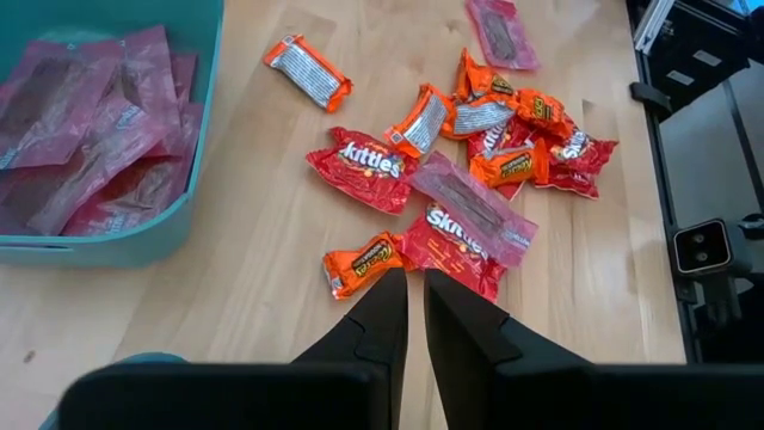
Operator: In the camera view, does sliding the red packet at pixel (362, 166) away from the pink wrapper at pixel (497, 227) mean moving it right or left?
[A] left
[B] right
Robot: A
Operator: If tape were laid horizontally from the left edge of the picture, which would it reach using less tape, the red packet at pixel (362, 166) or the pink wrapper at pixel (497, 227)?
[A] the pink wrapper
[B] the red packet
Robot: B
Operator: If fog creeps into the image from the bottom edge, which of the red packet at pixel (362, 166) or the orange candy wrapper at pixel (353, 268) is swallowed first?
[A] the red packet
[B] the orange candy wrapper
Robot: B
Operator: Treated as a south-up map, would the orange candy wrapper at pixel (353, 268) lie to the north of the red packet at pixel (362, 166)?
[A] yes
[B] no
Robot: A
